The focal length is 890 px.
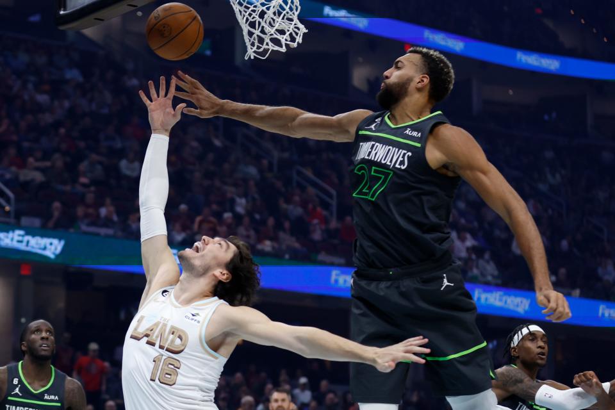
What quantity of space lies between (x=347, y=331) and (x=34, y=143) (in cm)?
760

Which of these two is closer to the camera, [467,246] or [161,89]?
[161,89]

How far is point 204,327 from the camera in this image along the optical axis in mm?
3562

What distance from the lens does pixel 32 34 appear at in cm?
1784

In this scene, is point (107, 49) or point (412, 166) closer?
point (412, 166)

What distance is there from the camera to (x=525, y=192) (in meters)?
21.4

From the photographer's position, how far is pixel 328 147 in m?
20.0

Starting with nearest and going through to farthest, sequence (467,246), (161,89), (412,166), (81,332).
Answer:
(412,166)
(161,89)
(81,332)
(467,246)

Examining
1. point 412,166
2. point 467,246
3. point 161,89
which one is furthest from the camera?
point 467,246

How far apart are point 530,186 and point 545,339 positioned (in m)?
16.3

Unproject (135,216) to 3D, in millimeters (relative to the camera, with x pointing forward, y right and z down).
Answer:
(13945, -2707, 176)

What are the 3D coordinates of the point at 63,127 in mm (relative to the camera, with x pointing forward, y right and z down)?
(15336, -4218, -1336)

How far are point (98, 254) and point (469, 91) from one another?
1445 cm

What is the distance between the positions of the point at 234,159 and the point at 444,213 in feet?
45.6

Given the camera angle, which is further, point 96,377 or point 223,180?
point 223,180

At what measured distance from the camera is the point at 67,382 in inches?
248

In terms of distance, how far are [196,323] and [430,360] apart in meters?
0.96

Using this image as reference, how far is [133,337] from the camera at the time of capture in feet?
11.9

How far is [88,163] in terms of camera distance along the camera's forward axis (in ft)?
48.2

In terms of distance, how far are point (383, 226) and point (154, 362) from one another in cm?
108

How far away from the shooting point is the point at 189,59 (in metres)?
19.9

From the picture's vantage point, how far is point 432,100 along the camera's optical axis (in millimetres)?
3861

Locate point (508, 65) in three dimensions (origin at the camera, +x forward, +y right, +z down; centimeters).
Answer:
(2428, 550, -382)
